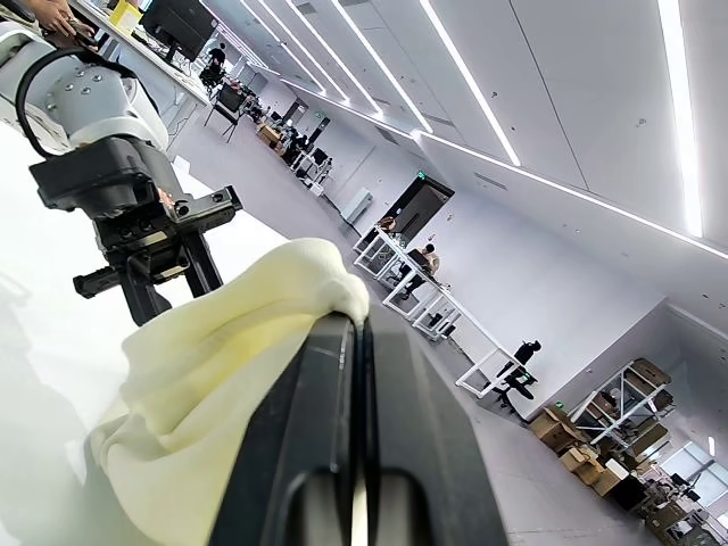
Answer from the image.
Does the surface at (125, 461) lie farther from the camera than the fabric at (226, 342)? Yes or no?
yes

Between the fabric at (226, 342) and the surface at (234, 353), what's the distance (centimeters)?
0.5 cm

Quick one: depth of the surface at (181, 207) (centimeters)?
21.8 cm

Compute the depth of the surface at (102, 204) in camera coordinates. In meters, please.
0.177 m

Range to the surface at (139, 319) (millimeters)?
205 mm

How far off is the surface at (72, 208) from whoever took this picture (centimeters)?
18.0 cm

